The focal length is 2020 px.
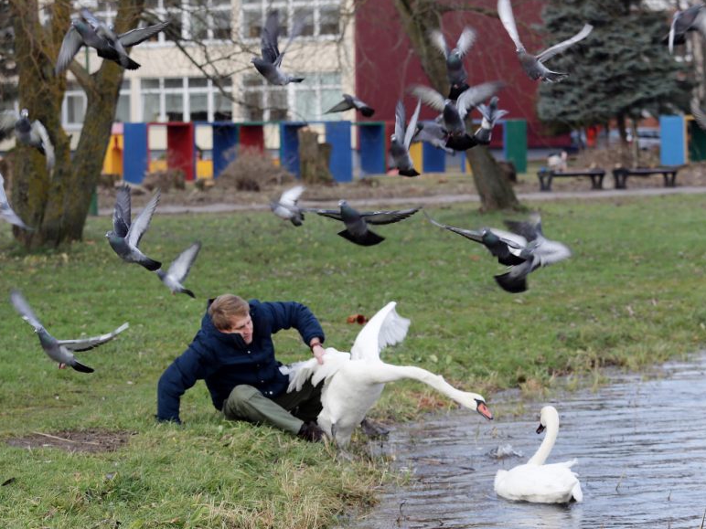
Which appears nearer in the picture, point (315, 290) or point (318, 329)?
point (318, 329)

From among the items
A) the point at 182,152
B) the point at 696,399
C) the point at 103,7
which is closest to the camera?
the point at 696,399

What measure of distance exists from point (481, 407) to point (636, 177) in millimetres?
43707

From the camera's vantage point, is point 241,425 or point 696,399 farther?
point 696,399

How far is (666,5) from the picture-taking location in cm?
6713

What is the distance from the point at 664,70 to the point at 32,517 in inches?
2160

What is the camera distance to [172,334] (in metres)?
20.1

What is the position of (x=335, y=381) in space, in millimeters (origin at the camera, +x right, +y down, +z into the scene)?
(-119, 783, 13525)

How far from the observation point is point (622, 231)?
1306 inches

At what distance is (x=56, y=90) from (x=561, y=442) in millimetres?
13674

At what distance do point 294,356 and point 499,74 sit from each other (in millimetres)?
14340

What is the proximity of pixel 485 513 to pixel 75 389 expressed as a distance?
217 inches

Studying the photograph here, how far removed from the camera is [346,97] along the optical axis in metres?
15.5

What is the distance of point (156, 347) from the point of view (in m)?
19.3

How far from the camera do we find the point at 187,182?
57227 millimetres

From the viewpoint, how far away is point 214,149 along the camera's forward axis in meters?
59.1

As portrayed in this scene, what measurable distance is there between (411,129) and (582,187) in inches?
1483

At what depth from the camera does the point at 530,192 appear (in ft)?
160

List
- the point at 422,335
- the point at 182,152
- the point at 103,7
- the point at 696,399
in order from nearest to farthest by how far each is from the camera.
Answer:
the point at 696,399
the point at 422,335
the point at 103,7
the point at 182,152

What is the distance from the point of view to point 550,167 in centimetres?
5607

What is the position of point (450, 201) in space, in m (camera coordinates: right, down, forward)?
(2.12, -1.37, 43.86)

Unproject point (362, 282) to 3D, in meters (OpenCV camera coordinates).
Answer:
(0.12, 0.23, 24.86)
